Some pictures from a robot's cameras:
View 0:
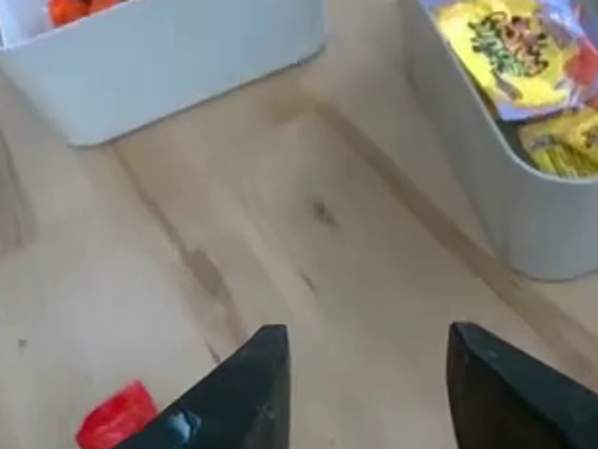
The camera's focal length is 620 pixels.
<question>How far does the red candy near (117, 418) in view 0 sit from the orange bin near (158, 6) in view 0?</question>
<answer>20.1 cm.</answer>
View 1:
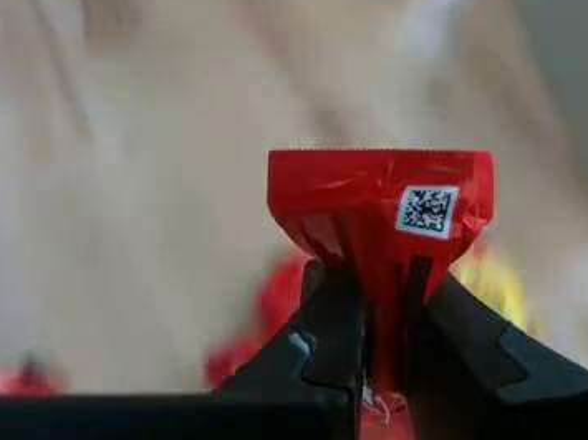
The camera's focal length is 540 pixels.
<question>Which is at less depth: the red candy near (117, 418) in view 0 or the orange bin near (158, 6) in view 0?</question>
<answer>The red candy.</answer>
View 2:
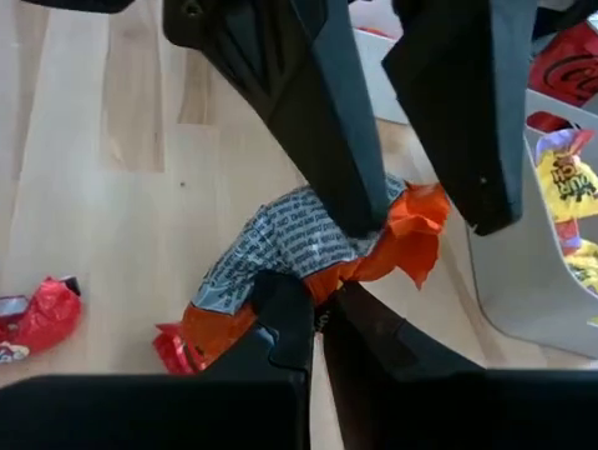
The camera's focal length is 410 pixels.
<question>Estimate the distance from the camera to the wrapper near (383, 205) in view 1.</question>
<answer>8.3 cm.</answer>
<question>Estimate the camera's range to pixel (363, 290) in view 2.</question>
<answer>9.4 cm.</answer>
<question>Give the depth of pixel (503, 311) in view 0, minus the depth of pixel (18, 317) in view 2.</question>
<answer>8.4 cm.</answer>
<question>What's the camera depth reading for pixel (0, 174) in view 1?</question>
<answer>23.3 cm.</answer>
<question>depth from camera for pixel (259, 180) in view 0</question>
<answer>34.2 cm.</answer>
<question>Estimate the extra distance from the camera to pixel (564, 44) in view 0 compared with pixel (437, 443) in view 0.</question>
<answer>5.4 cm.</answer>
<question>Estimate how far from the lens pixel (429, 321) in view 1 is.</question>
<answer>8.1 cm.</answer>
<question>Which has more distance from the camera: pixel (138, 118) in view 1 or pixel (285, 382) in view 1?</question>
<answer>Pixel (138, 118) in view 1.</answer>
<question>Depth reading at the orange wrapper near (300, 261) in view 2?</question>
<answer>9.9 cm.</answer>
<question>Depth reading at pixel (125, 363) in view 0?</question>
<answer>29.0 cm.</answer>
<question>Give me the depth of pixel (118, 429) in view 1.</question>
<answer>3.7 cm.</answer>
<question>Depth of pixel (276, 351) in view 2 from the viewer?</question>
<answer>6.5 cm.</answer>
